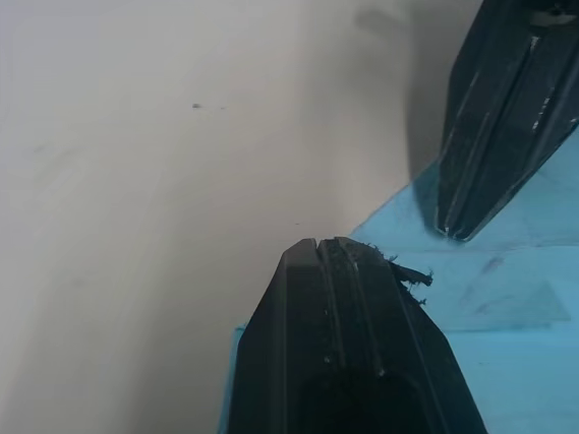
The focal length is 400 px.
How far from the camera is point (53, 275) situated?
0.118 metres

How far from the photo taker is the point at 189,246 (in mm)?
117

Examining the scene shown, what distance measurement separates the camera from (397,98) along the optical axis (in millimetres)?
140

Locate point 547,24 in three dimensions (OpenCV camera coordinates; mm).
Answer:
(57, -43, 87)

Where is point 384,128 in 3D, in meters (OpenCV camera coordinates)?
(0.032, -0.030, 0.133)

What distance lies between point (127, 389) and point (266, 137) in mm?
86

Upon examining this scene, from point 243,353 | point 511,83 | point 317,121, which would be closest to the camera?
point 243,353

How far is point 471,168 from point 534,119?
0.016 metres

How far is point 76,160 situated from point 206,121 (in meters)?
0.048

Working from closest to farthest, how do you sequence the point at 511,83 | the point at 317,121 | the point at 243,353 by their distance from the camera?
the point at 243,353
the point at 511,83
the point at 317,121

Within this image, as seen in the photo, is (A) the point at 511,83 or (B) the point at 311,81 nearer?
(A) the point at 511,83

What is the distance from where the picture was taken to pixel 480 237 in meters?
0.102

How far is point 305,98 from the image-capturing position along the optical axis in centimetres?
14.6

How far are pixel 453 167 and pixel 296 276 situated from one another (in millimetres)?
52

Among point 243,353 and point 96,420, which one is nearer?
point 243,353

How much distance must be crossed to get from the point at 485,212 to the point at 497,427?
0.046m

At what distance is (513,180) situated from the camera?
3.48 inches

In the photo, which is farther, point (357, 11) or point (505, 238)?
point (357, 11)

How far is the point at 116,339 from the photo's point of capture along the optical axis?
0.345 ft

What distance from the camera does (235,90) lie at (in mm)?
152

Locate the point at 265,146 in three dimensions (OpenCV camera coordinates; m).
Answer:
(-0.008, -0.024, 0.136)

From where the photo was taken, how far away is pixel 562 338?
0.285 feet
